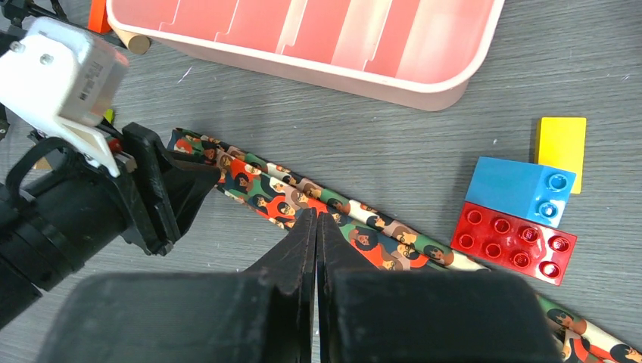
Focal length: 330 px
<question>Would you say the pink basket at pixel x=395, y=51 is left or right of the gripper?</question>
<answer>right</answer>
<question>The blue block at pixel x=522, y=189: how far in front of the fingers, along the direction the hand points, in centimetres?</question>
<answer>about 3.4 centimetres</answer>
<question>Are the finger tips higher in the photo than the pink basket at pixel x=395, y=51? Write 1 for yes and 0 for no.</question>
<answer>0</answer>
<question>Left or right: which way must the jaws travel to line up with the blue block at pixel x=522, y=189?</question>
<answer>right</answer>
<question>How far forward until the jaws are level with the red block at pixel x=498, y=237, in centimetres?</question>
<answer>about 2.0 centimetres</answer>
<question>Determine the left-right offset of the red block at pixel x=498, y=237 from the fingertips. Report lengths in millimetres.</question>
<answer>112 millimetres right</answer>
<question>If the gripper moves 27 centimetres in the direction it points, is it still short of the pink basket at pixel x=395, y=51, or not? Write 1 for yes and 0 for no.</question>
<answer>0</answer>
